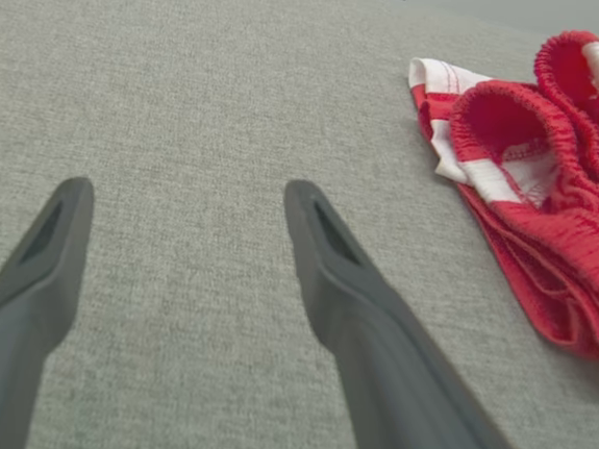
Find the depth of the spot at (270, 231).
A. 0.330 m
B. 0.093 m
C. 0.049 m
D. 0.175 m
D
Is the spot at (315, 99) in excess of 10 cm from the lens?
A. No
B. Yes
B
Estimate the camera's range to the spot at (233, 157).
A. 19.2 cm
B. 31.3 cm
A
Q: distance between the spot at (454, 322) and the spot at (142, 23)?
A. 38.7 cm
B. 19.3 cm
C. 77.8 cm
B
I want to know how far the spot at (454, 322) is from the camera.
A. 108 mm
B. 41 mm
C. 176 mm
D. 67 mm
C
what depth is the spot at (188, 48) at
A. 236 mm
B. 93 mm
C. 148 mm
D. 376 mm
A
